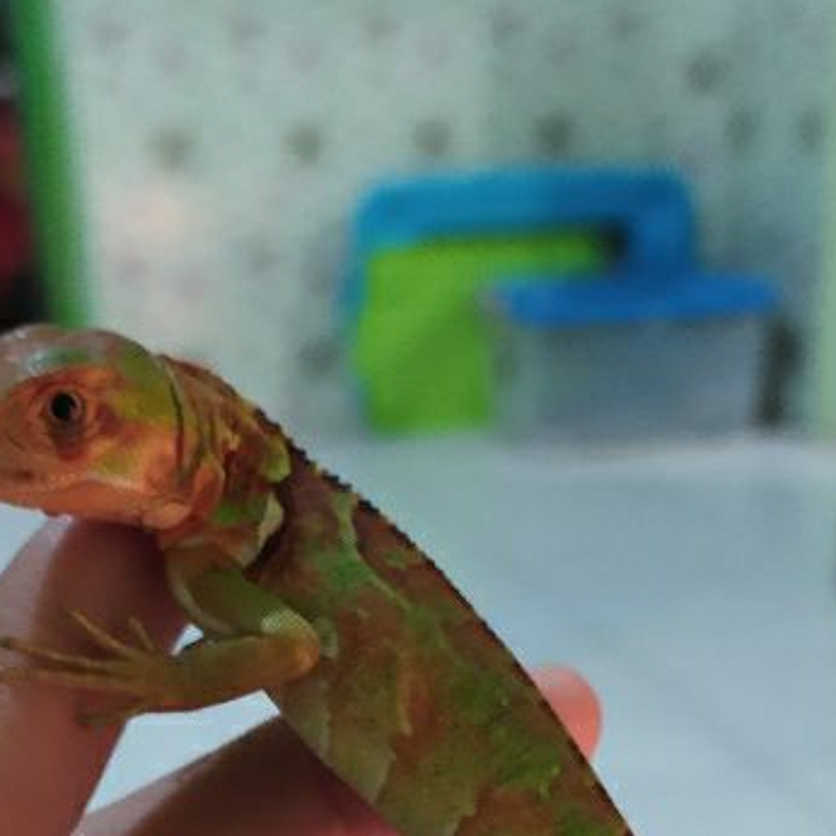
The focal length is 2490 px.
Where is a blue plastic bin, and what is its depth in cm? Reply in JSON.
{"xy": [631, 353], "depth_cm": 405.9}
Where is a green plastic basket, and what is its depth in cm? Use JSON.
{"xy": [448, 322], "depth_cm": 418.1}
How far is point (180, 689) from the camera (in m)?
1.741
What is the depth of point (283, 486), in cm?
177.7
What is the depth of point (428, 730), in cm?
174.9
